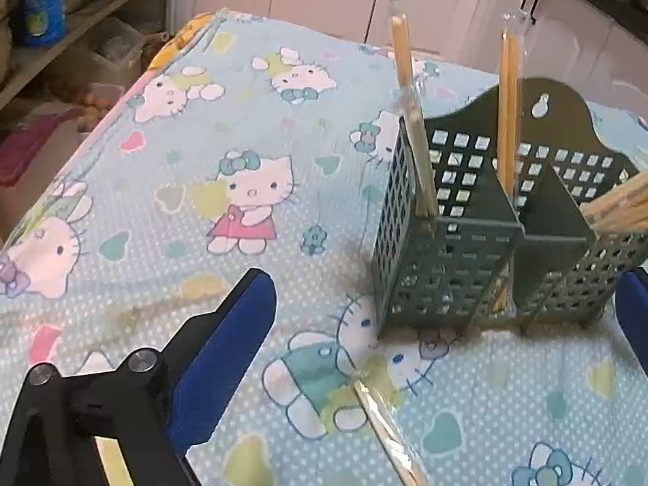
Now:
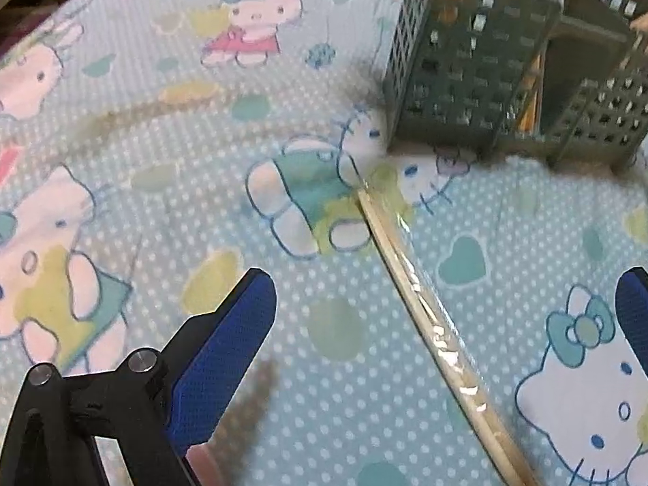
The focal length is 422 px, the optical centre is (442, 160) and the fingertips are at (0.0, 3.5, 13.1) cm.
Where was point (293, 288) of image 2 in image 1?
[309, 464]
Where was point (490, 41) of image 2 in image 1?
[460, 260]
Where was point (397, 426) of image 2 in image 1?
out of view
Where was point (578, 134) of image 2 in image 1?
[546, 307]
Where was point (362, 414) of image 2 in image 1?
out of view
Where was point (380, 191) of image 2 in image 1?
[373, 379]
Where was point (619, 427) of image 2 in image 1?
out of view
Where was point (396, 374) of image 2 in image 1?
out of view
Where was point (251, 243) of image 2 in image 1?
[272, 429]
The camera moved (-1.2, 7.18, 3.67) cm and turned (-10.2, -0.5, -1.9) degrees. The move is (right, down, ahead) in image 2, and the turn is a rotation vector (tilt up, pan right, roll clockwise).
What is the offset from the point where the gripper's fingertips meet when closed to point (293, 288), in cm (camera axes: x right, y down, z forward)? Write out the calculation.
Same point in image 1: (309, 464)
Lens distortion: too large to triangulate
Depth ≈ 15.8 cm
Right of the camera ≈ -6.1 cm
Down from the camera ≈ 5.2 cm
From the fingertips = (right, down, depth) - fingertips = (-6.1, 5.2, 15.8) - (0.0, 3.5, 13.1) = (-6.1, 1.7, 2.7) cm
Would closing now pinch that exact spot? no
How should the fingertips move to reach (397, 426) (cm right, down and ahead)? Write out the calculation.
Same point in image 1: out of view, so can't triangulate
Depth ≈ 13.3 cm
Right of the camera ≈ -1.7 cm
Down from the camera ≈ 9.9 cm
From the fingertips = (right, down, depth) - fingertips = (-1.7, 9.9, 13.3) - (0.0, 3.5, 13.1) = (-1.7, 6.4, 0.2) cm
Would closing now pinch that exact spot? no
